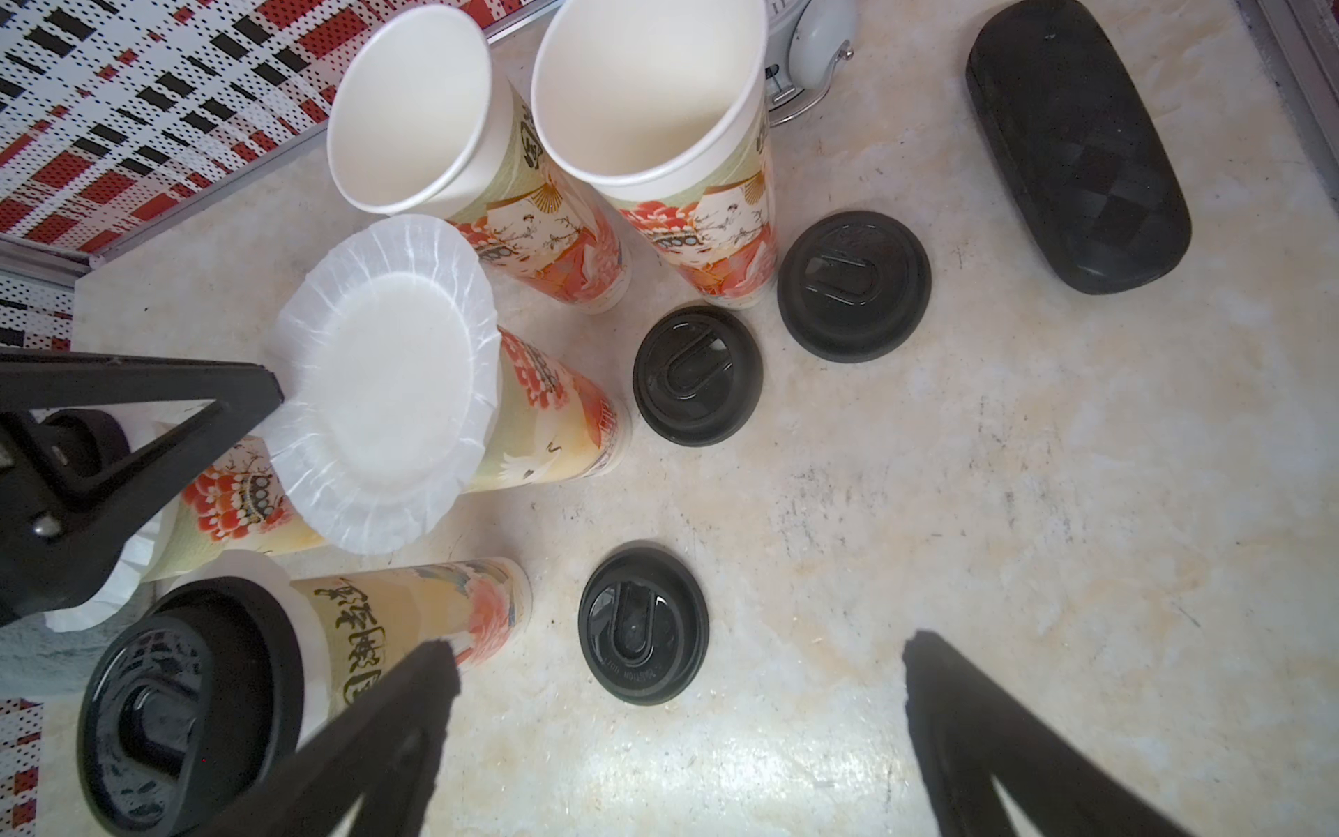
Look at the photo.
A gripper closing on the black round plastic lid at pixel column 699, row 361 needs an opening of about eighty-six millimetres.
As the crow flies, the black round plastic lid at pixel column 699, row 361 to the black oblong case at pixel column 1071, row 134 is two hundred twenty-four millimetres.
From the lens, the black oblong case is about two hundred forty-one millimetres away.
